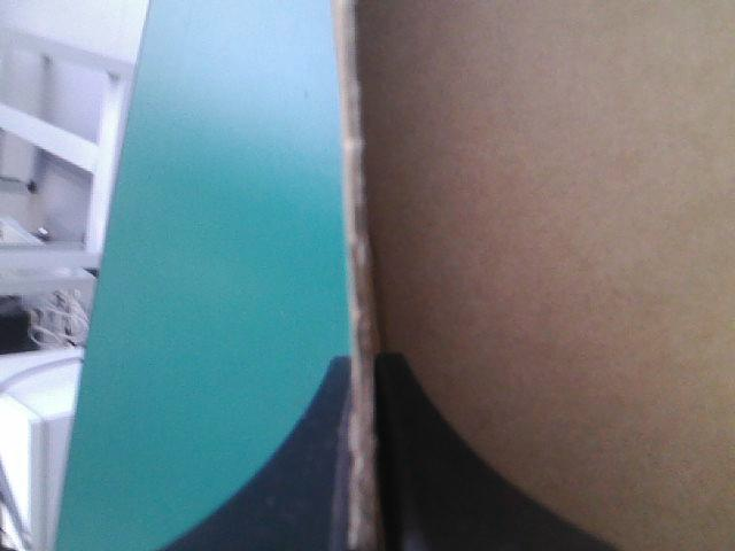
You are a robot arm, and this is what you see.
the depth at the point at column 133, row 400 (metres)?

0.397 metres.

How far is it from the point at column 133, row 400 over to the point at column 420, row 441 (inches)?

14.4 inches.

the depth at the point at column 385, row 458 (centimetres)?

8.7 centimetres.

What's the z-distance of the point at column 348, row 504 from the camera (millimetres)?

69 millimetres.

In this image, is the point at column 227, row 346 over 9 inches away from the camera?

Yes.

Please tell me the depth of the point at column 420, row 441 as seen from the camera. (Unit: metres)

0.083 metres.

